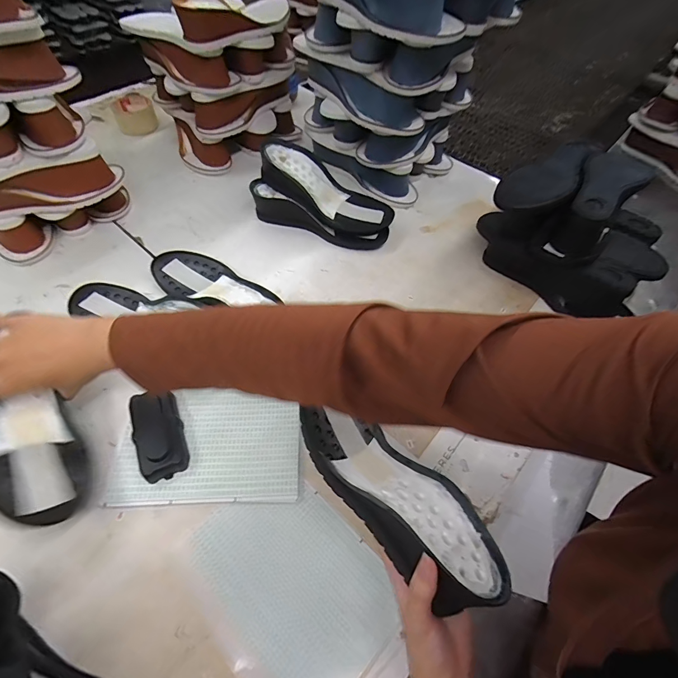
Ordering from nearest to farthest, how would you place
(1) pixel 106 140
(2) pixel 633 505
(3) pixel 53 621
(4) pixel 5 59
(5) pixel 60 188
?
1. (2) pixel 633 505
2. (3) pixel 53 621
3. (4) pixel 5 59
4. (5) pixel 60 188
5. (1) pixel 106 140

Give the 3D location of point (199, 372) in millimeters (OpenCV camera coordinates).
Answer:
(-130, 31, 346)

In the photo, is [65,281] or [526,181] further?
[65,281]

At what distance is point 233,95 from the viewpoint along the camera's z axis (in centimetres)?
70.2

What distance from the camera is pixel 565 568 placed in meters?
0.27

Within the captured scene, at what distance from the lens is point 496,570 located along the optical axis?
29.9 cm

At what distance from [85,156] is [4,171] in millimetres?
104

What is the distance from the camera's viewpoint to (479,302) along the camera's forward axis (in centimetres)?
60.8

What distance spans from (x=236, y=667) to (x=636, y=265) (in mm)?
697

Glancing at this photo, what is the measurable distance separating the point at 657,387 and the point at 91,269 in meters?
0.71

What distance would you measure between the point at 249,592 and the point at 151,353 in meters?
0.25

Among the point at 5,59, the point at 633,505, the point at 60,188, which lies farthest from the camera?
the point at 60,188

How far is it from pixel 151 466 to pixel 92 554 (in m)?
0.10

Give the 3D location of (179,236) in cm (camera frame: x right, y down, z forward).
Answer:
(-28.0, -18.0, 65.3)

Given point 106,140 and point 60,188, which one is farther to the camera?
point 106,140

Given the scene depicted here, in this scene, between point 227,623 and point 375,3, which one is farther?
point 375,3

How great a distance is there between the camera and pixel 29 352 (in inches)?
13.92

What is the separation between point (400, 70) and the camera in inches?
22.14

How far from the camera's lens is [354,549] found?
38.3 centimetres

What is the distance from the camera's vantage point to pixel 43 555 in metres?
0.37

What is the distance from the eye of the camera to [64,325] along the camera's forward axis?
0.36 m

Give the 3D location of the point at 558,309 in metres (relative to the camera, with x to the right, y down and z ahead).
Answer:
(0.341, -0.047, 0.580)

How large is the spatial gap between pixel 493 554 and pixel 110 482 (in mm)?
392
